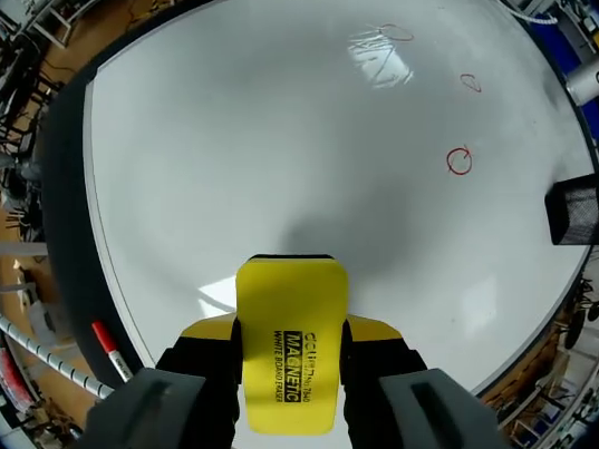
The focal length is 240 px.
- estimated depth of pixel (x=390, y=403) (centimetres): 4.4
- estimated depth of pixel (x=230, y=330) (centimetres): 8.4
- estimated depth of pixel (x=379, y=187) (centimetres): 17.6
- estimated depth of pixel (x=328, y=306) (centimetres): 9.3
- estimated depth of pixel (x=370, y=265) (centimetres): 17.3
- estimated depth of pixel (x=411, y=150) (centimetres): 17.7
